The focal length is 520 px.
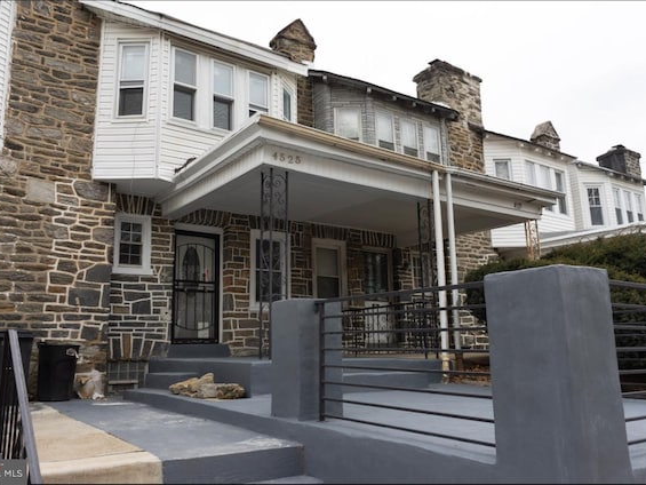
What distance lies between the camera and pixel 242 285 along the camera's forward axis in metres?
9.34

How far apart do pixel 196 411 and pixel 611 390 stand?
3883 millimetres

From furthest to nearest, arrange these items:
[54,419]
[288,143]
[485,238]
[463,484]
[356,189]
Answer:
[485,238] > [356,189] > [288,143] > [54,419] > [463,484]

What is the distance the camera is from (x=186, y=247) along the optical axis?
30.2 ft

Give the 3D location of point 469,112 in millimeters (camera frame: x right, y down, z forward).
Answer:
(4008, -3556, 14318)

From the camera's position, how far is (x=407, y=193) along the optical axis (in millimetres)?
8234

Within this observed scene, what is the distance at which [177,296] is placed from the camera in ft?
29.2

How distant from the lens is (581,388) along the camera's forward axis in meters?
2.43

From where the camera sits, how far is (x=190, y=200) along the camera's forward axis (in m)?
8.01

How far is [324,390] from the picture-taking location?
4020 mm

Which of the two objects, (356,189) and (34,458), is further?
(356,189)

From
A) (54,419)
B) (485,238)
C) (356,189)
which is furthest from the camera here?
(485,238)

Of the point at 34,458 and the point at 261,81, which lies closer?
the point at 34,458

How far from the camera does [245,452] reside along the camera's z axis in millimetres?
3476

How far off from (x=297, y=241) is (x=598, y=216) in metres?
13.2

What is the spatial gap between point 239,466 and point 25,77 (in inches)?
283

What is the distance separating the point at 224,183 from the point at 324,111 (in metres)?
4.89

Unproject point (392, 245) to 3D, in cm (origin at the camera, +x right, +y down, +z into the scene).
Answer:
(156, 6, 1171)

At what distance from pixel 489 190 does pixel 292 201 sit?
11.5 feet

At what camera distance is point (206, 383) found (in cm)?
587

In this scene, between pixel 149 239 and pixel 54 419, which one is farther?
pixel 149 239

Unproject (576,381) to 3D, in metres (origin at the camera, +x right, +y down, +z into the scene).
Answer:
(1.17, 0.64, 2.43)

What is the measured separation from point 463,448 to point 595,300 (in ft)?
3.60
